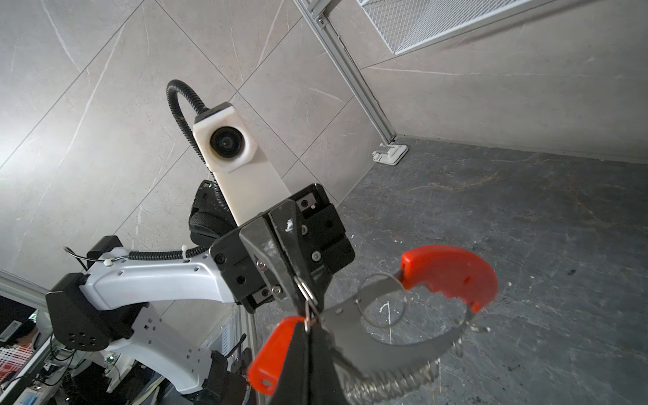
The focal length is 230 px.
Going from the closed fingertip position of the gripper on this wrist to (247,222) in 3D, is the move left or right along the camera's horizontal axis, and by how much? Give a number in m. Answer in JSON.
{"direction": "left", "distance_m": 0.046}

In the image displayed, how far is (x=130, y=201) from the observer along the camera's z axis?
0.624 metres

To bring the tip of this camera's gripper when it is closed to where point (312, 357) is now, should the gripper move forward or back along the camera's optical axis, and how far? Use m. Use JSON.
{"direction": "back", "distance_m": 0.022}

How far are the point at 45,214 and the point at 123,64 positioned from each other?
15.86 inches

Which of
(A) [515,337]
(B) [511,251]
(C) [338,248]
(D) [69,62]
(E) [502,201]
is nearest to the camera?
(C) [338,248]

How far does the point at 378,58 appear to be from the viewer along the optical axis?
587 millimetres

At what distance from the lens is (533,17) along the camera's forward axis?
0.984 ft

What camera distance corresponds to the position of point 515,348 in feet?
0.928

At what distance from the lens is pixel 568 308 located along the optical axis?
0.894ft

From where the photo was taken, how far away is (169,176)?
0.637 m

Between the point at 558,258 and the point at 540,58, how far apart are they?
26.4 centimetres

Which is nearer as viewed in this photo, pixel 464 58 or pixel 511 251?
pixel 511 251

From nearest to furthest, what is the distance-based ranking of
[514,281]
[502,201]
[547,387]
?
[547,387]
[514,281]
[502,201]

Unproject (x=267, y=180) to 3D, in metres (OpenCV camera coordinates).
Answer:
(-0.033, -0.016, 0.174)

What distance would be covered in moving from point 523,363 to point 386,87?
0.620m

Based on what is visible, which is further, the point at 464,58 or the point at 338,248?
the point at 464,58

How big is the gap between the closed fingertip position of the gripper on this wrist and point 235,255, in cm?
9.1

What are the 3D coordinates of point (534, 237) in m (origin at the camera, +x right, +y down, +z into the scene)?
(0.333, 0.047, 0.335)

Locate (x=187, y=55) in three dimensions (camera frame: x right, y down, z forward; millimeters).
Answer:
(-307, -350, 572)

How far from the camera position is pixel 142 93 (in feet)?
1.853

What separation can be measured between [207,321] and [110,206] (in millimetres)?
472

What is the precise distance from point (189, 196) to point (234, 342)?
43.1 cm

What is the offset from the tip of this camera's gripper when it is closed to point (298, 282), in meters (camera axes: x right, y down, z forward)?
(-0.004, -0.016, 0.013)

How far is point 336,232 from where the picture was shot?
190 millimetres

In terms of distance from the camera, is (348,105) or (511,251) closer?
(511,251)

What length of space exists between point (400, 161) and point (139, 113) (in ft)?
2.316

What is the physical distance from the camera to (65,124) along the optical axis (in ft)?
1.754
